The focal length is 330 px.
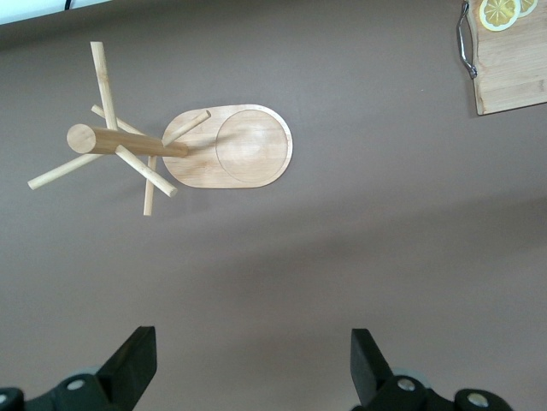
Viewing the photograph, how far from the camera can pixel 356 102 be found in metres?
0.547

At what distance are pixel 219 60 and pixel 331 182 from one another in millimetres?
274

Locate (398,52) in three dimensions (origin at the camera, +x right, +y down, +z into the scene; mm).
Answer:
(199, -254, 535)

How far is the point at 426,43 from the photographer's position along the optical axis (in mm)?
533

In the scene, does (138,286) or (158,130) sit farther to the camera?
(138,286)

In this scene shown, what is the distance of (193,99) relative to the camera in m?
0.550

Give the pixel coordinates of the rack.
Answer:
(120,141)

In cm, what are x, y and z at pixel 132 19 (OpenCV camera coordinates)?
(-23.3, -30.8, 53.3)

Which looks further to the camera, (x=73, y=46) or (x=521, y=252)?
(x=521, y=252)

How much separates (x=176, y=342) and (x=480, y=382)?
57.4 cm

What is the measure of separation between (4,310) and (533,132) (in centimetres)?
98.6

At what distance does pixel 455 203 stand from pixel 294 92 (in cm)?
33.6

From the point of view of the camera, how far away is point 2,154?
0.567 metres

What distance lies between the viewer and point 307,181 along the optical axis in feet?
1.858

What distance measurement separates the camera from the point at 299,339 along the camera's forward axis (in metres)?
0.608

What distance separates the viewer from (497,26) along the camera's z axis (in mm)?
510

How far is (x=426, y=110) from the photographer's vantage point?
1.797ft
